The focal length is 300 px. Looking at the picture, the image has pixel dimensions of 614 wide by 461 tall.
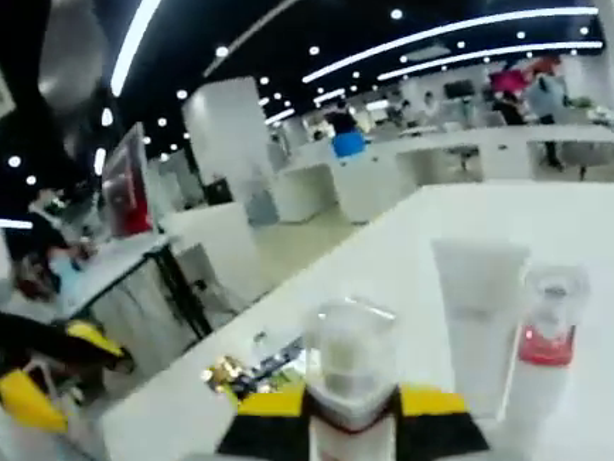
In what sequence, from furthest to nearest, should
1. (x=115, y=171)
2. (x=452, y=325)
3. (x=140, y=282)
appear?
(x=140, y=282), (x=115, y=171), (x=452, y=325)

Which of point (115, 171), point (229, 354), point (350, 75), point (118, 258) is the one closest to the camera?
point (229, 354)

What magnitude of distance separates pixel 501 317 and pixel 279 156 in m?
4.182

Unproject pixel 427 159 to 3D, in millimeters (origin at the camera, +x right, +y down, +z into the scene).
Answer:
(1255, -781, 2891)

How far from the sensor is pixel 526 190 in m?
0.685

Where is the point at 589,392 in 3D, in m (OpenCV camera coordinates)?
(0.263, 0.152, 0.150)

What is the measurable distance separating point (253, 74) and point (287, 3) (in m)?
2.231

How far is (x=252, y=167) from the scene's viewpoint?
4.498 metres

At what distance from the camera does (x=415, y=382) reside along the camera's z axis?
0.272 m

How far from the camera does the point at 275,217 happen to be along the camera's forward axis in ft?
14.218

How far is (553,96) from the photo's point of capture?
8.129ft

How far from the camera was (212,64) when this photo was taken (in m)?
3.689

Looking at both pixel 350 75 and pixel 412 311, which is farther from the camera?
pixel 350 75

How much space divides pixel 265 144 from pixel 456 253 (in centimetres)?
474.6

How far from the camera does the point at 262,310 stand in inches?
21.28

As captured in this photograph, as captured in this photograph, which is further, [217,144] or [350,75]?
[350,75]

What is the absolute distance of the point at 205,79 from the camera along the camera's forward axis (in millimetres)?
4132

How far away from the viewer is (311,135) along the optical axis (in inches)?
211.61

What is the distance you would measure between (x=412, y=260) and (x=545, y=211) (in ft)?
1.203

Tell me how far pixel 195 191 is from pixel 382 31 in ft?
14.012

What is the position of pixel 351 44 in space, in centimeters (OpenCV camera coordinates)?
(62.6, -318.8, 428.9)

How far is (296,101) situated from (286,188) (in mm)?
2408
